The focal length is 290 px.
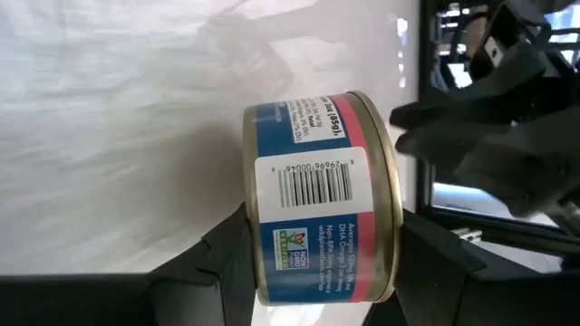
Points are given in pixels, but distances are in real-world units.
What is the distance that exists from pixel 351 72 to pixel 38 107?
0.702 feet

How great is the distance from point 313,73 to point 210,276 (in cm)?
16.7

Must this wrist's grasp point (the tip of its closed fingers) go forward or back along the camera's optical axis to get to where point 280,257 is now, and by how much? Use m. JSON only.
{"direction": "back", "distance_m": 0.023}

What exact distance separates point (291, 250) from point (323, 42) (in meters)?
0.164

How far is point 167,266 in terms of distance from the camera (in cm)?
6.1

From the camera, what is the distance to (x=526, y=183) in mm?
147

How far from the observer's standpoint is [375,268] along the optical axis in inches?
3.50

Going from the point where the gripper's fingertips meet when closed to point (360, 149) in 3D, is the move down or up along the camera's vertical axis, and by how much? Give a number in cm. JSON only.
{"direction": "up", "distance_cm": 2.4}

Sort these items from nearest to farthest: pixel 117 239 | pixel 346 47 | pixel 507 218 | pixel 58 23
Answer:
pixel 58 23 → pixel 117 239 → pixel 346 47 → pixel 507 218

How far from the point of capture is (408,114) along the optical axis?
0.166 m

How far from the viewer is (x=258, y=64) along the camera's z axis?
0.503 feet

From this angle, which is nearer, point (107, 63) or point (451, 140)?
point (107, 63)

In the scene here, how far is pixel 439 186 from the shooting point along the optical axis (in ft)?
1.668

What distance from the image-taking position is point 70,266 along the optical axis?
0.092 meters

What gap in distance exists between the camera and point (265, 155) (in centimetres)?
9.0

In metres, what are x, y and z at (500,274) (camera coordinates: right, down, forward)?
(0.040, 0.021, 0.056)

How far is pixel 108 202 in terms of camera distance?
100mm

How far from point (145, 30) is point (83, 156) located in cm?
4.8

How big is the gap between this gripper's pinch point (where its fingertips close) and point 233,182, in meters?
0.056

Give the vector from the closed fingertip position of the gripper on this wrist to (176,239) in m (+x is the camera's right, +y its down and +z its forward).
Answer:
(-0.060, 0.012, 0.015)

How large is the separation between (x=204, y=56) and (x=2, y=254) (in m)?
0.094

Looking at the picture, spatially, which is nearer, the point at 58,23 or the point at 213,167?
the point at 58,23

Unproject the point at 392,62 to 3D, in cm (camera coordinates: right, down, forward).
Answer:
(11.5, -11.9, 33.4)

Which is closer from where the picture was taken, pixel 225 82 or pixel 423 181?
pixel 225 82

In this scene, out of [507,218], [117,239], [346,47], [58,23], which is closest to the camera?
[58,23]

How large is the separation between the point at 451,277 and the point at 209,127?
108 millimetres

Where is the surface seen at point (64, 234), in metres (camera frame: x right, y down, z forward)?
(-0.071, 0.021, 0.090)
